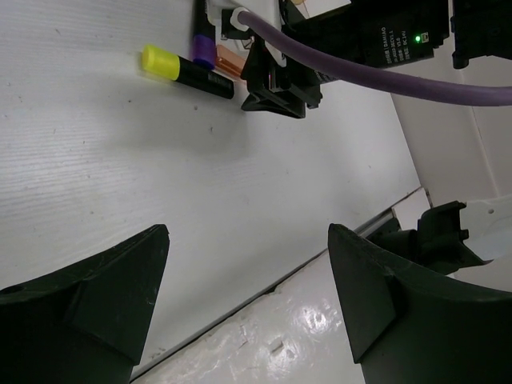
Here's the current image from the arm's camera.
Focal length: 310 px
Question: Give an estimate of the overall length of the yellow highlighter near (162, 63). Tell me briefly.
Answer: About 4.1 inches, I think.

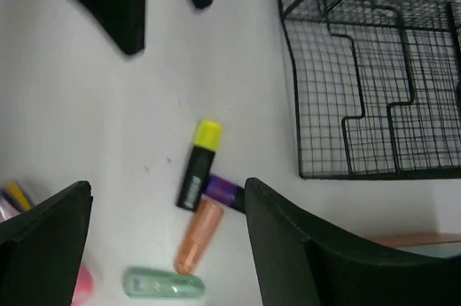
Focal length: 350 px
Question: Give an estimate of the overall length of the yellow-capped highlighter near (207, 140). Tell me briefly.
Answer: About 4.0 inches, I think.

